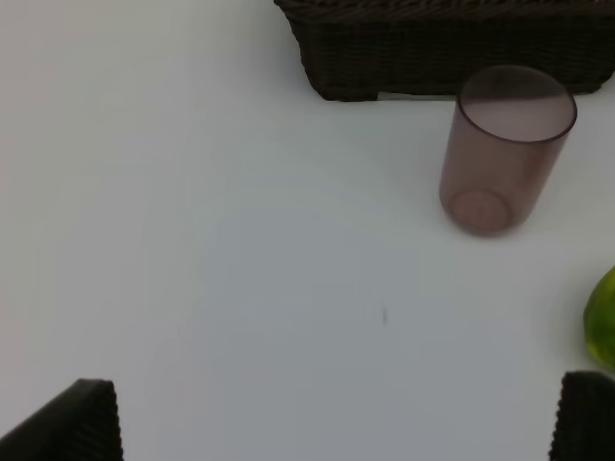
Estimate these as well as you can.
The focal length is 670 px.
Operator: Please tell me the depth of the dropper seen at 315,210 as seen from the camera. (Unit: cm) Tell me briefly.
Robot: I can't answer that: there isn't a dropper in the photo.
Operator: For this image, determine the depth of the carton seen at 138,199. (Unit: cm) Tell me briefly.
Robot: I can't spot any carton.
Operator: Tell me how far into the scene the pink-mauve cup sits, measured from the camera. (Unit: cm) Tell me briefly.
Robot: The depth is 36.9 cm.
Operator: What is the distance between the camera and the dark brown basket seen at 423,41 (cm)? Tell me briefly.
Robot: Roughly 46.4 cm.
